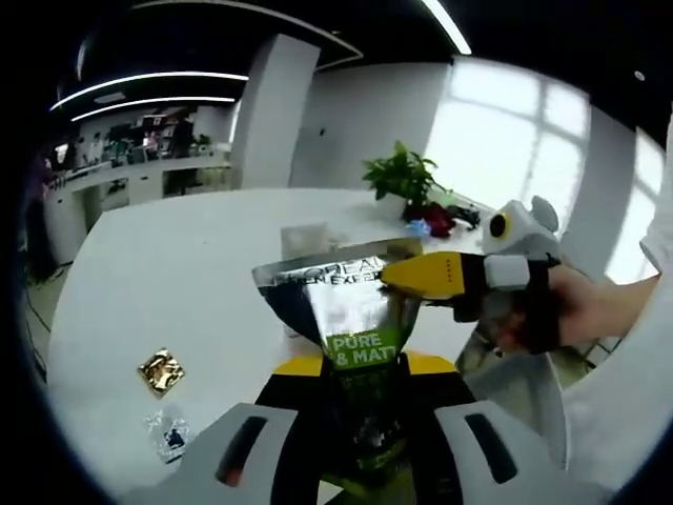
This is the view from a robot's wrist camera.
> Please verify whether the lens is less than 63 in from the green plant seen at x=402, y=176.
yes
> Where along the depth axis is the large white worktop seen at x=179, y=274, counting from the camera? (Unit: inches)
It's about 14.1 in away.
> What depth would a depth sensor at the camera report for the white square column seen at x=265, y=124? (Unit: inches)
The depth is 86.2 in.
> Given the pale wall seen at x=368, y=116 and the spot at x=379, y=231, return the one farther from the camera.
The pale wall seen at x=368, y=116 is further away.
> I need the depth offset of the spot at x=352, y=202 relative to the spot at x=381, y=159, please. (Unit: inches)
Something like 8.6 in.
